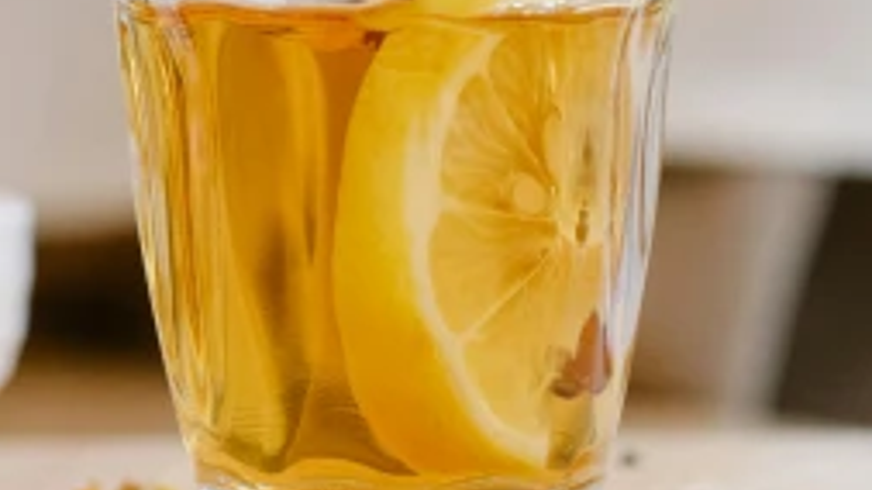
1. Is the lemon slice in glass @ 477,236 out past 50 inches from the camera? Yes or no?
no
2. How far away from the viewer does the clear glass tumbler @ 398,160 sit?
63.2 centimeters
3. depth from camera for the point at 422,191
63.2 centimeters
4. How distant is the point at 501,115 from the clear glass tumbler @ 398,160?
1.6 centimeters
